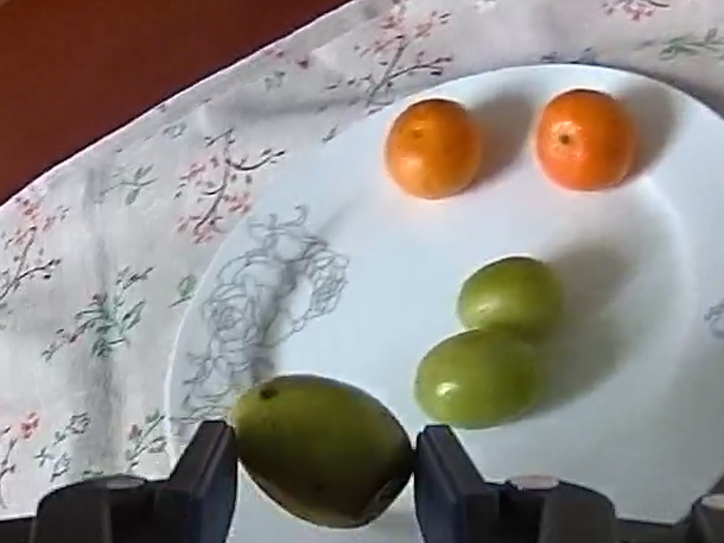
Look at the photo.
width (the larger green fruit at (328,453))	3.1 cm.
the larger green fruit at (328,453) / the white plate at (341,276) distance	16.8 cm.
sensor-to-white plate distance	31.1 cm.
